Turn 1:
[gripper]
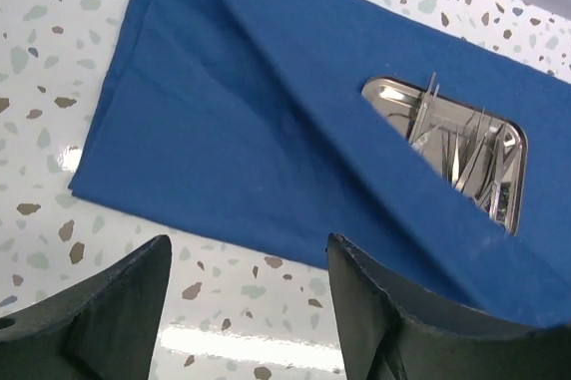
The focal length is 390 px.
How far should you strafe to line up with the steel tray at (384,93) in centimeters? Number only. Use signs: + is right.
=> 14.7
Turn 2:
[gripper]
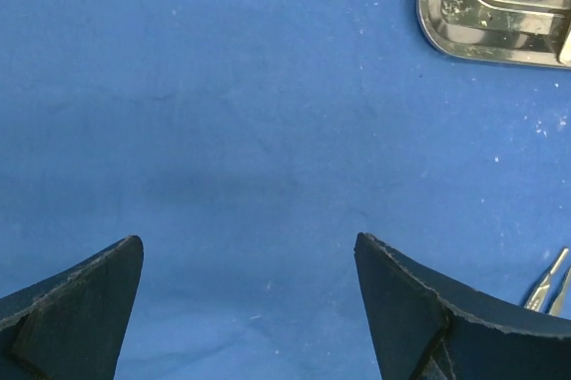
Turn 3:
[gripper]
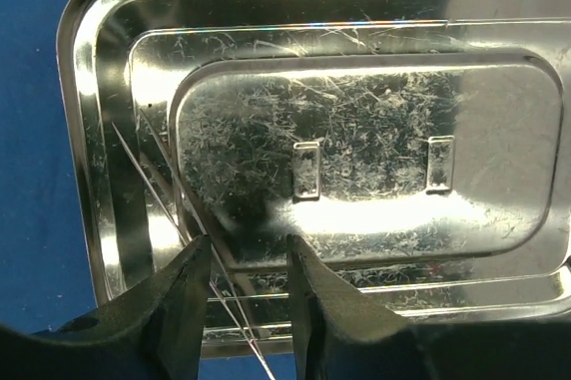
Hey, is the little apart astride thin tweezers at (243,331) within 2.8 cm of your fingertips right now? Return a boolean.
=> false
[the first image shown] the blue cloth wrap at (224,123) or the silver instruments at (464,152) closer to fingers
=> blue cloth wrap
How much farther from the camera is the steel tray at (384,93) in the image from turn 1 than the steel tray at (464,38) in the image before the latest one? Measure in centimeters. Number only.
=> 22.1
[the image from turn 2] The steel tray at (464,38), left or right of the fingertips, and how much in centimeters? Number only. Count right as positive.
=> 13.2
